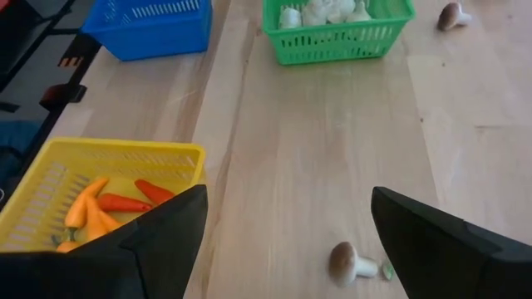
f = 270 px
**Estimate the position of the mushroom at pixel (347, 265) with respect to the gripper's fingertips: three numbers x, y, z in inches, camera axes x right, y down, z forward.**
(1.8, 2.4, 3.1)

